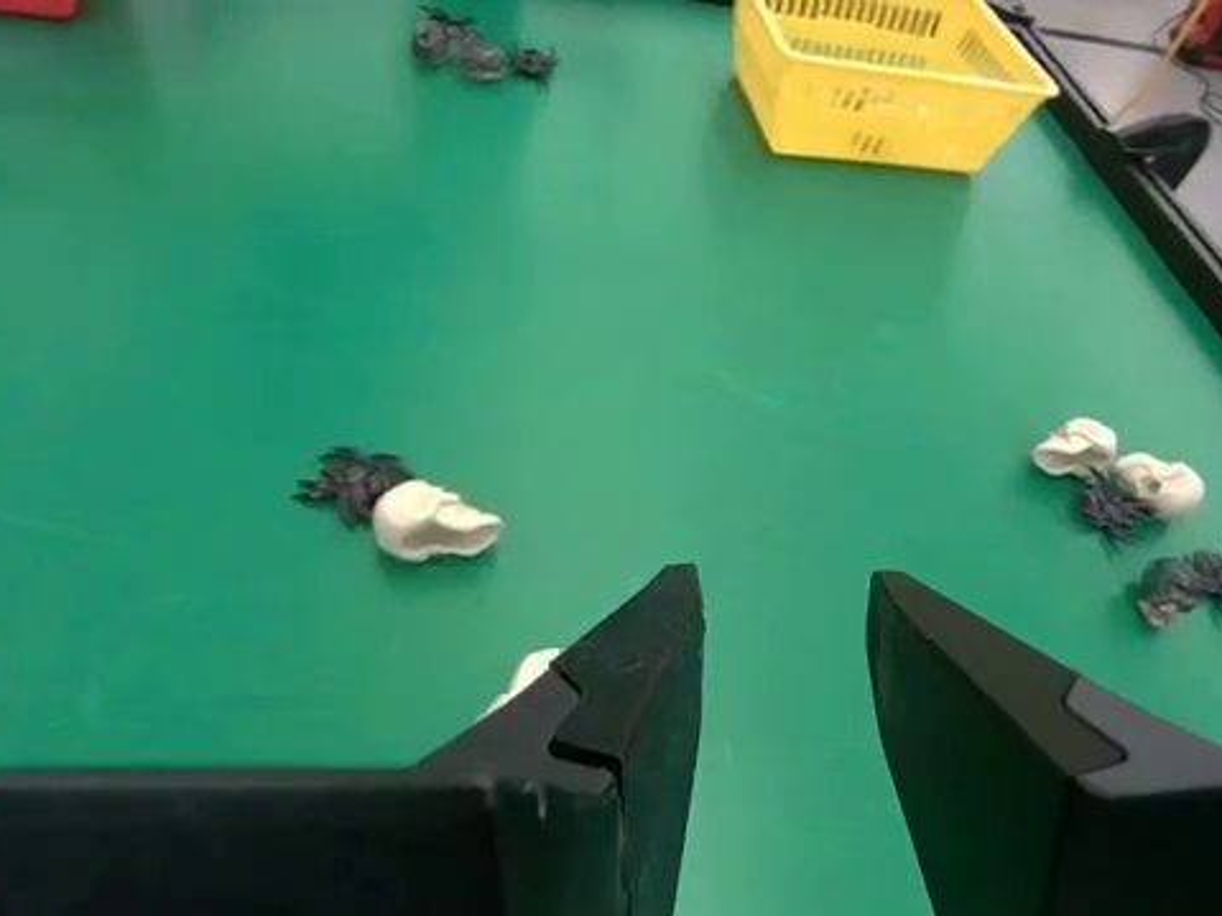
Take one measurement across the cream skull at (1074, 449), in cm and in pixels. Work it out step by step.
Actual size ≈ 3.1 cm
Edge pixels: (1039, 467), (1110, 432)
Apparent size = sqrt((1110 - 1039)^2 + (467 - 432)^2) = 79 px
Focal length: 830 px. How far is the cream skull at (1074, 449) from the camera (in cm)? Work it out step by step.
Depth = focal length * actual size / apparent size = 830 * 3.1 / 79 = 32.6 cm
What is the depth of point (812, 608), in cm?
26.0
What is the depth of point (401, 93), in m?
0.391
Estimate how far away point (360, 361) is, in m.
0.283
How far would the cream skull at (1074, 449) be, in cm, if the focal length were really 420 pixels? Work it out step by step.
Depth = focal length * actual size / apparent size = 420 * 3.1 / 79 = 16.5 cm
